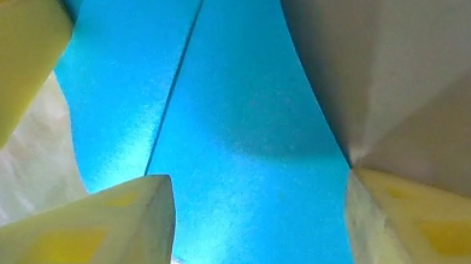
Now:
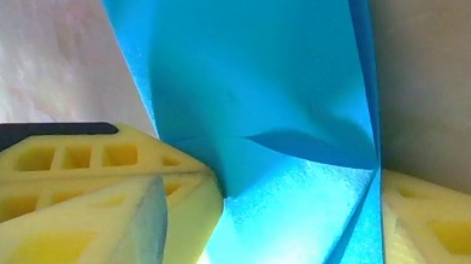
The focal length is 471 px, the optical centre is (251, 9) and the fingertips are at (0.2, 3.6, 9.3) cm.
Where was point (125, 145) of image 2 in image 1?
out of view
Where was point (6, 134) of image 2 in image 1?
out of view
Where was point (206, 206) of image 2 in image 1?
[46, 22]
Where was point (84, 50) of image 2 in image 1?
out of view
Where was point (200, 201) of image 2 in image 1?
[35, 13]
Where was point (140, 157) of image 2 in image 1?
out of view
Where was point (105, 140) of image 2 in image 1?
out of view
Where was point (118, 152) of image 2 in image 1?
out of view
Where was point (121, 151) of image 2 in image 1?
out of view
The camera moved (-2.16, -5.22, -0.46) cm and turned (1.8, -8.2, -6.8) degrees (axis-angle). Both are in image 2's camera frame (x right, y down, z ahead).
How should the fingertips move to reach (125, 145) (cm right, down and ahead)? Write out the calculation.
Match in image 1: out of view, so can't triangulate
Estimated depth ≈ 14.3 cm
Right of the camera = (x - centre x) * depth / focal length = (125 - 251) * 14.3 / 471 = -3.8 cm
Down from the camera = (y - centre y) * depth / focal length = (145 - 9) * 14.3 / 471 = 4.1 cm
From the fingertips = (right, down, depth) - fingertips = (-3.8, 4.1, 14.3) - (0.2, 3.6, 9.3) = (-4.0, 0.5, 5.0) cm
Between the fingers? no
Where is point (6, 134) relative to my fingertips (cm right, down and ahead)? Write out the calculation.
Match in image 1: out of view, so can't triangulate
Estimated depth ≈ 14.3 cm
Right of the camera = (x - centre x) * depth / focal length = (6 - 251) * 14.3 / 471 = -7.4 cm
Down from the camera = (y - centre y) * depth / focal length = (134 - 9) * 14.3 / 471 = 3.8 cm
From the fingertips = (right, down, depth) - fingertips = (-7.4, 3.8, 14.3) - (0.2, 3.6, 9.3) = (-7.6, 0.2, 5.0) cm
Between the fingers? no
